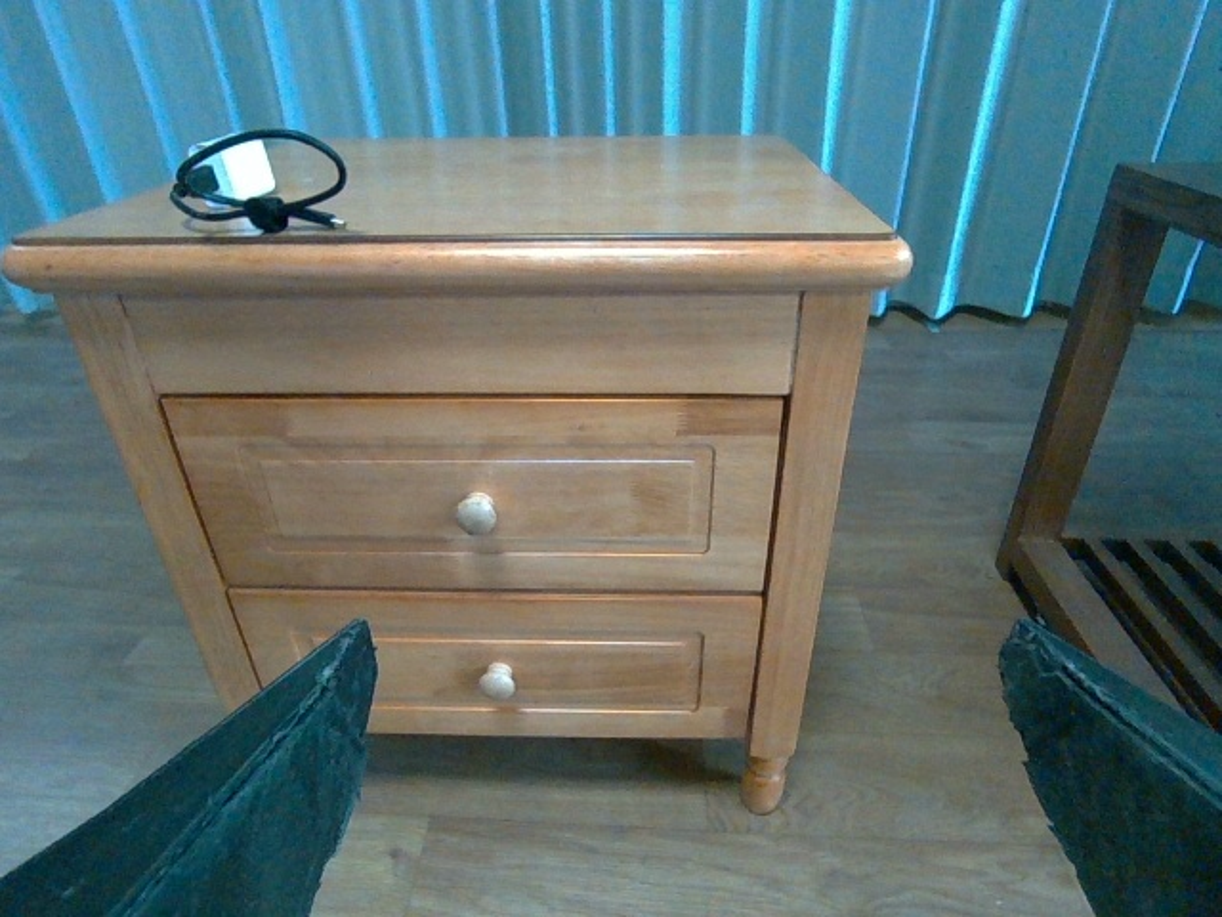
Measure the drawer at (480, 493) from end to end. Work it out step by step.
Physical size ≈ 36.4 cm
Endpoints: (193, 493), (771, 495)
Size in pixels = √((771 - 193)² + (495 - 493)²) = 578 px
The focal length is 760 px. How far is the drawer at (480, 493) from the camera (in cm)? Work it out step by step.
Depth = focal length × physical size / size in pixels = 760 × 36.4 / 578 = 47.9 cm
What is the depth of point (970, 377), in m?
1.379
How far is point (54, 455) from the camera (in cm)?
118.8
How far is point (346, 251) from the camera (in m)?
0.392
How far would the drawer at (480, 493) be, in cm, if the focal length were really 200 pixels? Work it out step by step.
Depth = focal length × physical size / size in pixels = 200 × 36.4 / 578 = 12.6 cm
